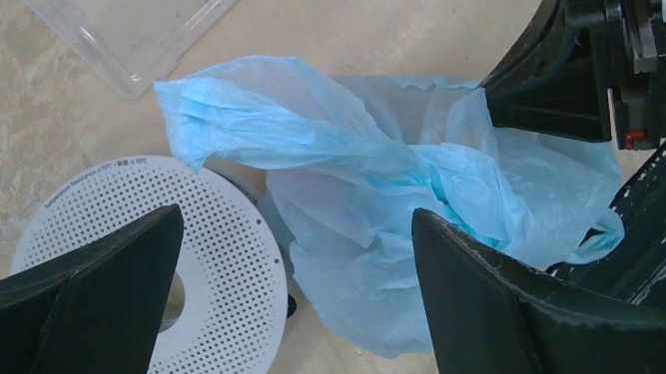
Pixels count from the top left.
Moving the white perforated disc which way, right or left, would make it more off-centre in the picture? Left.
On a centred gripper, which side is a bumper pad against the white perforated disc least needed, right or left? Right.
